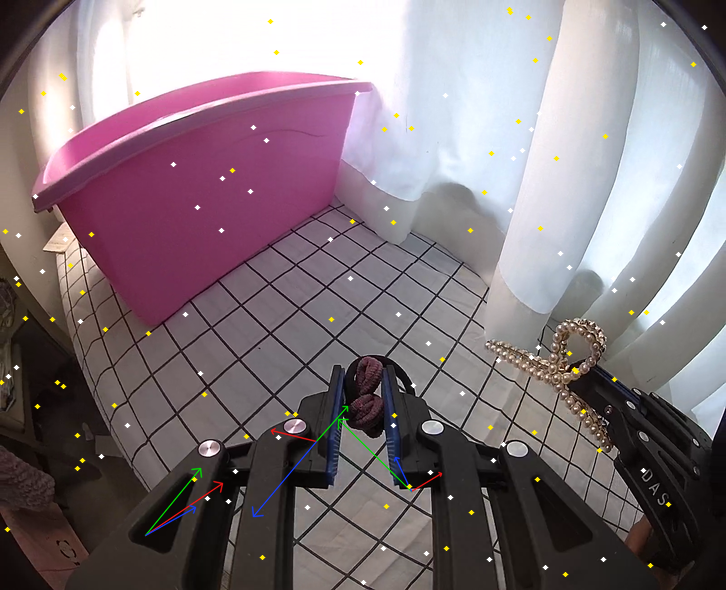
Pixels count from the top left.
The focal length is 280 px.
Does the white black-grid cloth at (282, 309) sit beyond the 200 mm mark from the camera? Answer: yes
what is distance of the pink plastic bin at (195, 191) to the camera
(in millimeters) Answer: 171
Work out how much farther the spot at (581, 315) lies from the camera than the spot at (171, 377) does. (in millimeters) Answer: 48
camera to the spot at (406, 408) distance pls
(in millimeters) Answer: 91
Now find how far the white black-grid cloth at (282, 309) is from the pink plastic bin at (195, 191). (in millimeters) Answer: 137
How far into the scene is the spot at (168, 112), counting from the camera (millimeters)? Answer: 240
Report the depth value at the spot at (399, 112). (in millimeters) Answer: 232
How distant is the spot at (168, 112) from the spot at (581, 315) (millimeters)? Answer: 581
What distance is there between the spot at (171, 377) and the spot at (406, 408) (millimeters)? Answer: 215
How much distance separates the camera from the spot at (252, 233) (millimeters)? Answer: 265
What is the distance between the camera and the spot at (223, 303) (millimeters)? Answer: 256
